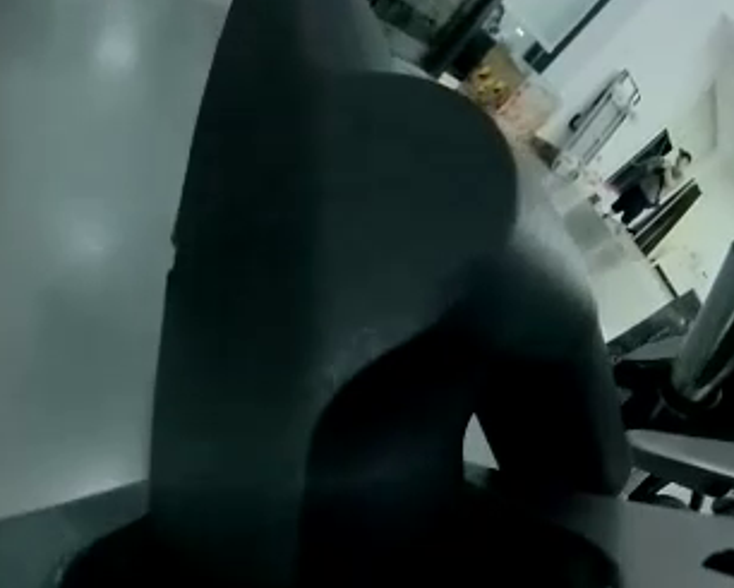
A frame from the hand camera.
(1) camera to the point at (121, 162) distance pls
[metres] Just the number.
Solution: 0.544
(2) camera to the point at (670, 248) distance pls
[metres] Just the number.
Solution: 6.698
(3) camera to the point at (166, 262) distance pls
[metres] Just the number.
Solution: 0.502
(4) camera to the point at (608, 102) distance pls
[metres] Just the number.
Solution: 2.720
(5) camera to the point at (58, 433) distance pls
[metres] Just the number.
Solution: 0.308
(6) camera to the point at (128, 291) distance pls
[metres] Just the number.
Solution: 0.443
